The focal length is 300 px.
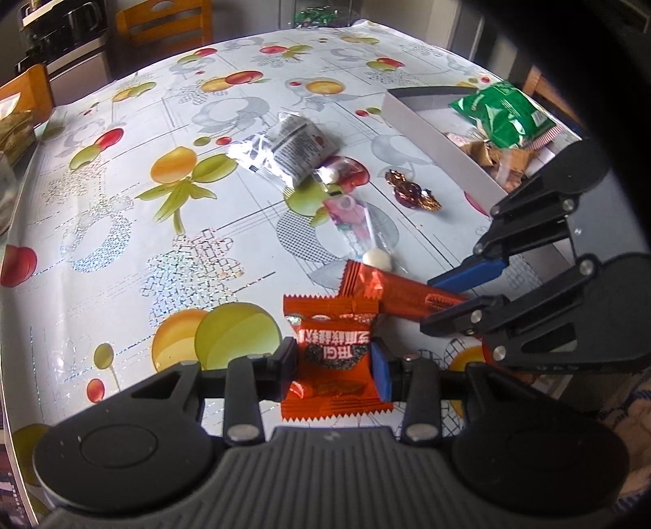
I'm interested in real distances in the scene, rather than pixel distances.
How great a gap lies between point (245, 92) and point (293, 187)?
23.3cm

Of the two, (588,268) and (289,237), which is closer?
(588,268)

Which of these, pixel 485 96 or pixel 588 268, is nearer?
pixel 588 268

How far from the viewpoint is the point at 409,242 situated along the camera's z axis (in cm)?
23.6

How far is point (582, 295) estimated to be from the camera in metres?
0.094

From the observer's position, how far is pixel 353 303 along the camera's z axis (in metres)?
0.154

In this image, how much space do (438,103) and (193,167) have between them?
337mm

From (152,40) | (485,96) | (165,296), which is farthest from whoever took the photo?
(152,40)

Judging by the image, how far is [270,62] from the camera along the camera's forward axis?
1.436 ft

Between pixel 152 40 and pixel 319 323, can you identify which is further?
pixel 152 40

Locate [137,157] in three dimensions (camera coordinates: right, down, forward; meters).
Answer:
(-0.224, -0.131, 0.279)

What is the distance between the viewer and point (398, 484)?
0.043m

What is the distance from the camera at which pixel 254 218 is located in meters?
0.238

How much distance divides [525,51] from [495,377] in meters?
3.865

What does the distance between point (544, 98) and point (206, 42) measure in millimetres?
1432

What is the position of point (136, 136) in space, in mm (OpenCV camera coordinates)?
(-251, -173, 303)

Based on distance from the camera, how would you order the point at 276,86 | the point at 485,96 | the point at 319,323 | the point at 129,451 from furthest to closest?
the point at 276,86 > the point at 485,96 > the point at 319,323 > the point at 129,451

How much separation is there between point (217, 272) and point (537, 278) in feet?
0.881

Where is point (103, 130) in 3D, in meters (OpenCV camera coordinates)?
(-0.334, -0.206, 0.315)

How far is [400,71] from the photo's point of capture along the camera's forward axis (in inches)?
17.84

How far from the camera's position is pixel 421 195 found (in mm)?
237

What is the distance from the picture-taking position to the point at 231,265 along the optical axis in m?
0.212

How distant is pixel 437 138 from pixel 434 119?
0.346 feet
